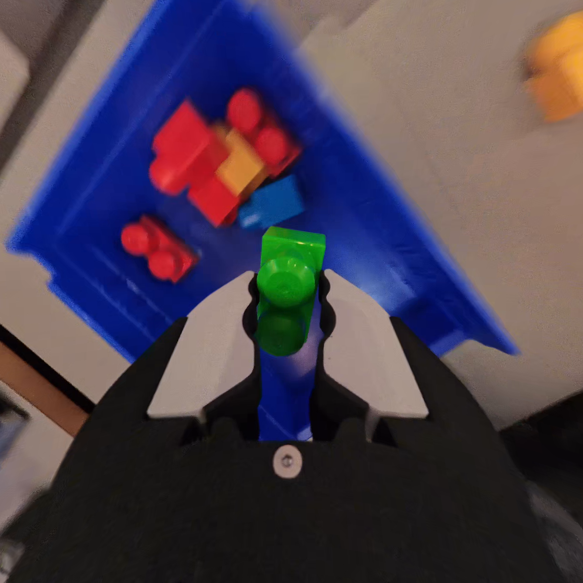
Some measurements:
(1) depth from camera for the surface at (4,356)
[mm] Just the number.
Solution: 322
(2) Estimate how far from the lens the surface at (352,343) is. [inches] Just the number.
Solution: 3.2
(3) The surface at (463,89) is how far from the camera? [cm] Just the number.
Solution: 19.9
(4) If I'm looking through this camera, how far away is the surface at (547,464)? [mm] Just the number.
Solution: 302
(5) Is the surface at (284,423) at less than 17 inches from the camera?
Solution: Yep.
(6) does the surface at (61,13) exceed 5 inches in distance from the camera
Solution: Yep.
